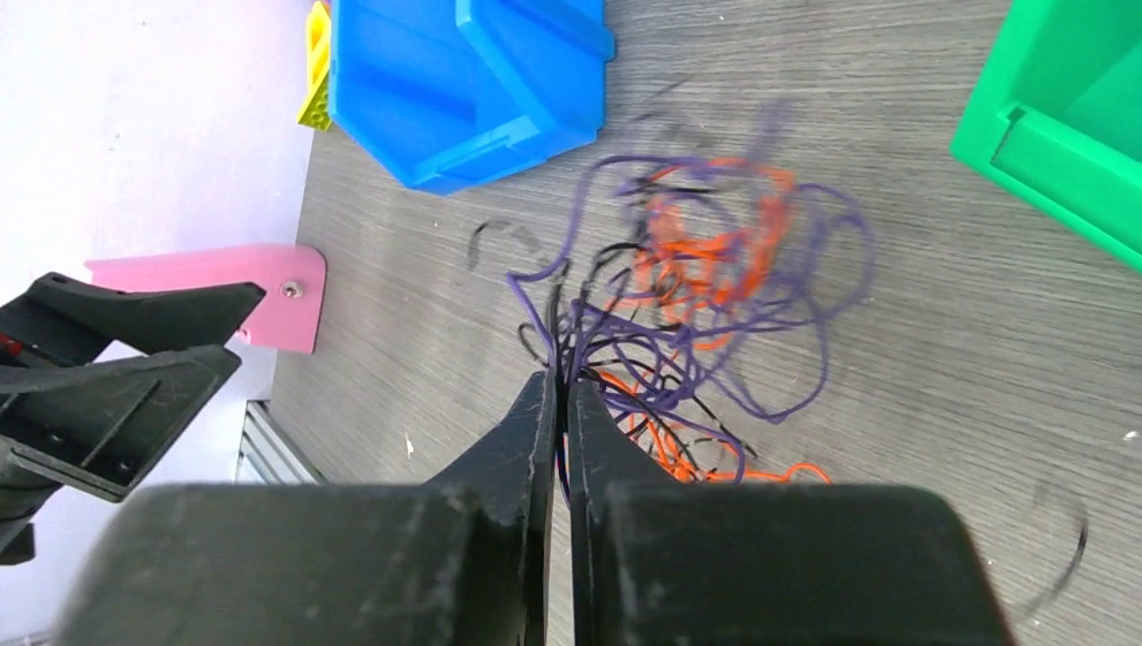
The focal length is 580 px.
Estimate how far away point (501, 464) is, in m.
0.088
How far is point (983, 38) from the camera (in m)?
0.223
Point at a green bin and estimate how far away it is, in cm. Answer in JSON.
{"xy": [1048, 135], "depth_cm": 17.3}
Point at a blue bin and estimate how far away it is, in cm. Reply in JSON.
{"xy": [465, 77], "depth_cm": 43.4}
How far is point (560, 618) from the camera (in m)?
0.362
